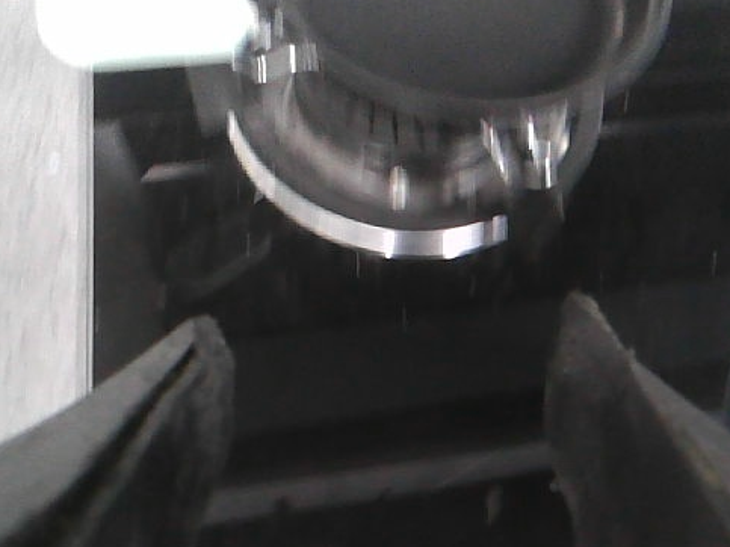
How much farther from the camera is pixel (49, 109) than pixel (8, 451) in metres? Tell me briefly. Roughly 0.270 meters farther from the camera.
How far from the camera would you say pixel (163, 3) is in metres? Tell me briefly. About 0.235 meters.
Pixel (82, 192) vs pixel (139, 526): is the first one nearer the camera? No.
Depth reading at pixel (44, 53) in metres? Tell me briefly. Somewhere near 0.358 meters.
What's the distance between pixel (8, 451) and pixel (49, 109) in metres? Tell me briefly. roughly 0.306 meters
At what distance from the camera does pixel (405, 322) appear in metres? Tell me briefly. 0.316 meters from the camera.
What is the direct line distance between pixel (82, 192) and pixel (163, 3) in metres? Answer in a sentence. The distance is about 0.124 meters.
